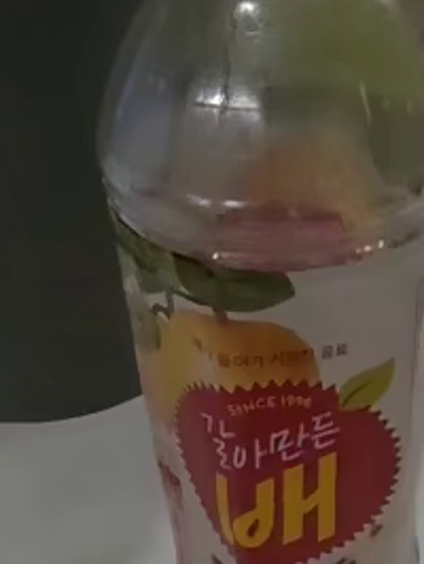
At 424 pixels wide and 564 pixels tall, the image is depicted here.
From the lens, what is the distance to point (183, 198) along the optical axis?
134mm

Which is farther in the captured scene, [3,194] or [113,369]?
[113,369]

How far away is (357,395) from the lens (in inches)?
6.07

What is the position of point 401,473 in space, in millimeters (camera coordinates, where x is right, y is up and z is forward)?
(40, -41, 172)

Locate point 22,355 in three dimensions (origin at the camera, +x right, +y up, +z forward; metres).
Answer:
(-0.065, -0.026, 0.290)

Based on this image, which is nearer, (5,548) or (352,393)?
(352,393)

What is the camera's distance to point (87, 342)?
0.956 ft

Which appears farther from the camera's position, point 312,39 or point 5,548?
point 5,548

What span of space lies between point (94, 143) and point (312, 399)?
0.406ft

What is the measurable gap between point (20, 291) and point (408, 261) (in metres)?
0.164

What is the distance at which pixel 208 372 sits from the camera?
0.153 meters

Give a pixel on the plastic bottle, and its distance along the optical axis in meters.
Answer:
(283, 232), 0.131 meters

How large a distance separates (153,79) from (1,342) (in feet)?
0.564

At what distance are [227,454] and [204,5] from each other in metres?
0.082

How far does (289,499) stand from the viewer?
170 millimetres

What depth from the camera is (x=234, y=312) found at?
0.140 metres

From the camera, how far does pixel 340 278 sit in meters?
0.136

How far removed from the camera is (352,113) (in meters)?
0.128
